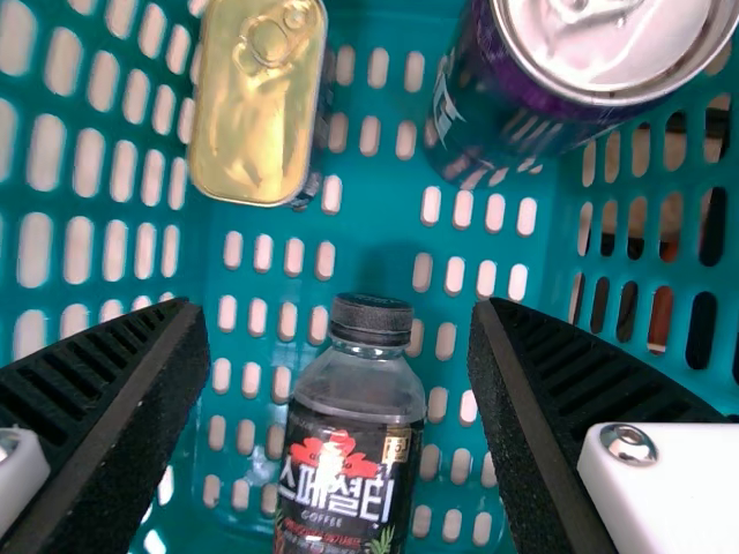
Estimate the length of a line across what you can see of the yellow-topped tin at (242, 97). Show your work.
Actual span ~ 5.5 cm
Opposite edges: (196, 93), (315, 105)
Apparent span = sqrt((315 - 196)**2 + (105 - 93)**2) = 120 px
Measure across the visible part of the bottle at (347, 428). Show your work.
Actual span ~ 6.0 cm
Opposite edges: (286, 420), (420, 439)
Apparent span = sqrt((420 - 286)**2 + (439 - 420)**2) = 135 px
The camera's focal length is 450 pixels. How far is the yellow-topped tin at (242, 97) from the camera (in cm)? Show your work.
Distance from the camera = focal length * actual span / apparent span = 450 * 5.5 / 120 = 20.6 cm
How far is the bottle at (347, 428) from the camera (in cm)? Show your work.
Distance from the camera = focal length * actual span / apparent span = 450 * 6.0 / 135 = 20.0 cm
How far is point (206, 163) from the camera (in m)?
0.207
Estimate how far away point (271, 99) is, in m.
0.204
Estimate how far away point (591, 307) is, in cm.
20.6
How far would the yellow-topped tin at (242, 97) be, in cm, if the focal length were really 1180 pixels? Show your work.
Distance from the camera = focal length * actual span / apparent span = 1180 * 5.5 / 120 = 54.1 cm
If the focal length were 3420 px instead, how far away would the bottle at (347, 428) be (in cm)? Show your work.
Distance from the camera = focal length * actual span / apparent span = 3420 * 6.0 / 135 = 152.0 cm
